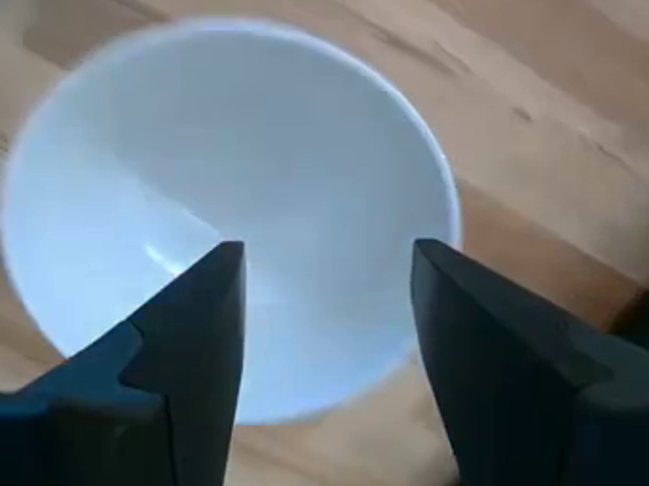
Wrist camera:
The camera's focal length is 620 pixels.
- Check the distance from my fingertips to the white bowl at <226, 198>.
- 151 millimetres.
